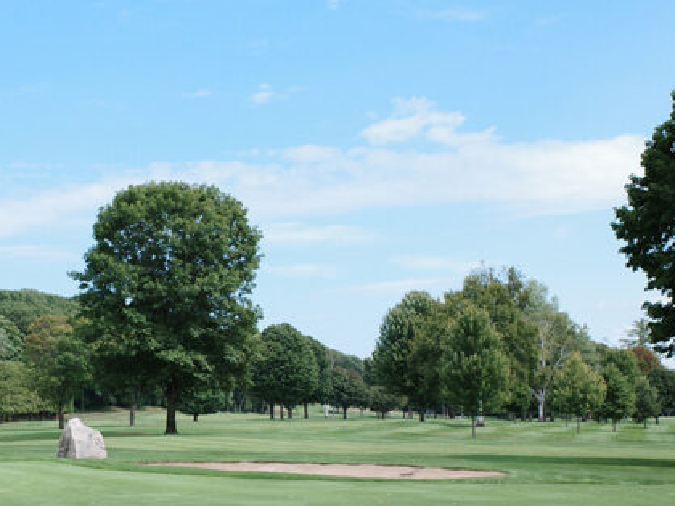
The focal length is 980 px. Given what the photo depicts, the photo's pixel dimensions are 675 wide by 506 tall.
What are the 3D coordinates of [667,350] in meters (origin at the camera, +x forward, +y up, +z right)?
(36.89, -3.63, 11.65)

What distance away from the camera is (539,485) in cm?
2466

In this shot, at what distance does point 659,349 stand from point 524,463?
22.5ft

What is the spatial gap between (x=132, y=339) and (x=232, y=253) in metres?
8.34

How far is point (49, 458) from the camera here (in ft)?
103

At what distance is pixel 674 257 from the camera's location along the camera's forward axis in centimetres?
3540

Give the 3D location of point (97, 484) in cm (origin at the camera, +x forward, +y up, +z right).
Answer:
(2030, -497, -516)

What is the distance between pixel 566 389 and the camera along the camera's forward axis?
79.7 m

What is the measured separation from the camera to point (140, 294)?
52.0m

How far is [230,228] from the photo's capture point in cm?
5557

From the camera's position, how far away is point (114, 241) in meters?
53.4

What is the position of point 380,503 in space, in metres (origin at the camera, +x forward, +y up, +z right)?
(17.67, -4.55, 0.75)

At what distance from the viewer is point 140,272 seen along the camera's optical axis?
5238 cm

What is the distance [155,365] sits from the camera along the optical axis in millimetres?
51624
